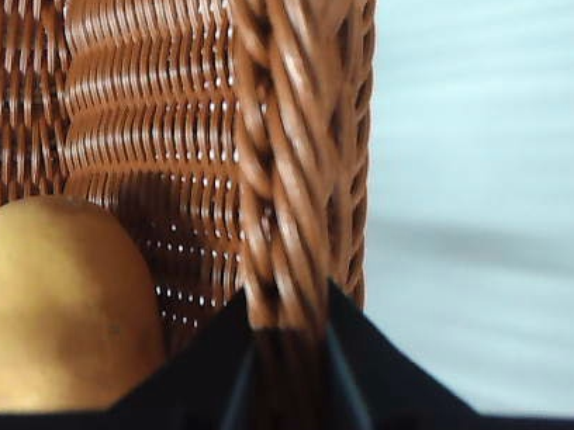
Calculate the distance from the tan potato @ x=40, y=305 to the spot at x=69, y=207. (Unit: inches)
1.3in
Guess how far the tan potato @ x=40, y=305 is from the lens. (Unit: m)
0.163m
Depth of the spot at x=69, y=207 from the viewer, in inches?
7.2in
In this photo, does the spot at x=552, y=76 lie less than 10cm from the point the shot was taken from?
nope
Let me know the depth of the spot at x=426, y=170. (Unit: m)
0.280m
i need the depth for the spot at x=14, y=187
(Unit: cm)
23.6cm
